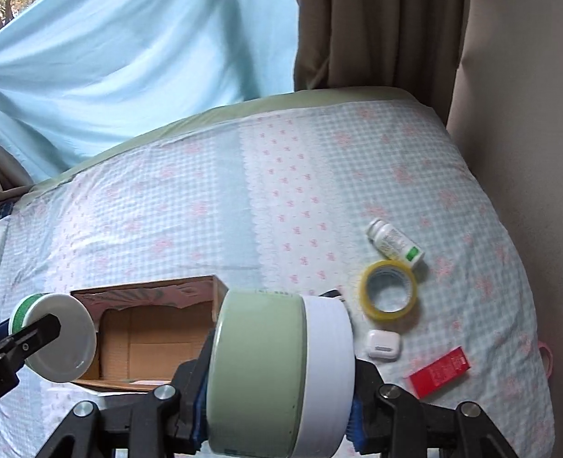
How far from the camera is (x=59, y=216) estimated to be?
66.3 cm

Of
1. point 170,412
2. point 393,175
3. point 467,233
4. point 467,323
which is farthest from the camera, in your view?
point 393,175

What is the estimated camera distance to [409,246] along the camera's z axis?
0.432 m

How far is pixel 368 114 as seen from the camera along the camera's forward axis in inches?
25.73

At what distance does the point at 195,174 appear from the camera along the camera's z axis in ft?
2.077

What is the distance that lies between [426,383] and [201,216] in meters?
0.518

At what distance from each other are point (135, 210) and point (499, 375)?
2.758 ft

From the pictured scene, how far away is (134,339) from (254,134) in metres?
0.535

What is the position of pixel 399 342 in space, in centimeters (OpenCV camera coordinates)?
(19.0, 17.5, 39.3)

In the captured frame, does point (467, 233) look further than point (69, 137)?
No

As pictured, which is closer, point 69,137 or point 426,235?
point 426,235

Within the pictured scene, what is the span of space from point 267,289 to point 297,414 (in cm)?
42.0

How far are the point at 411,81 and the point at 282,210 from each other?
2.106 feet

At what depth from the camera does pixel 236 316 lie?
8.2 cm

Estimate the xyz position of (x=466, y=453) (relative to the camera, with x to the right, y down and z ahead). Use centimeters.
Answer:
(4.6, 5.1, 4.0)

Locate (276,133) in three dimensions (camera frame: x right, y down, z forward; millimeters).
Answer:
(-10, -235, 660)

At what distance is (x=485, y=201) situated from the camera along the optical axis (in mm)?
518

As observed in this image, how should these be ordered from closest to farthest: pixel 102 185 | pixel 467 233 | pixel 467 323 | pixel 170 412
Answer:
pixel 170 412 → pixel 467 323 → pixel 467 233 → pixel 102 185

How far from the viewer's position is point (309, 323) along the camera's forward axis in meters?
0.082

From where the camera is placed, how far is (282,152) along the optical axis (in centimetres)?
62.7

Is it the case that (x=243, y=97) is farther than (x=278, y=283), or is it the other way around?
(x=243, y=97)

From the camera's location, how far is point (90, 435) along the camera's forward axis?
43 millimetres

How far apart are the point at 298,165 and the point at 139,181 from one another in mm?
407
